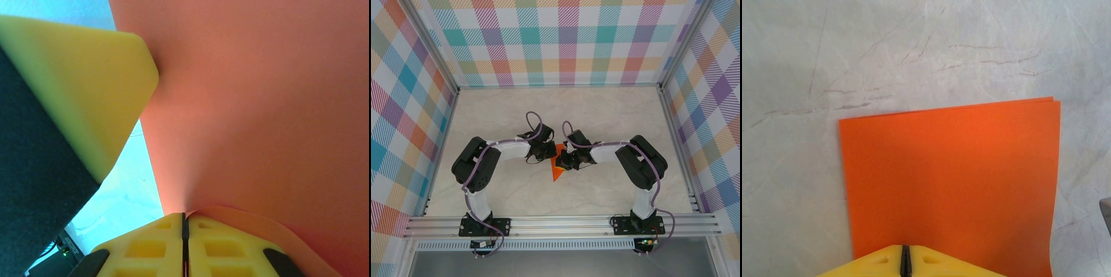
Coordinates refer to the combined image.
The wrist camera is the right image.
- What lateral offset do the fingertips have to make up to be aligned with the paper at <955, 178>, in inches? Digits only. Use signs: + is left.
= -0.7
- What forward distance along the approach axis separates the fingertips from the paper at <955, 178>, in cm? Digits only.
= 1.7
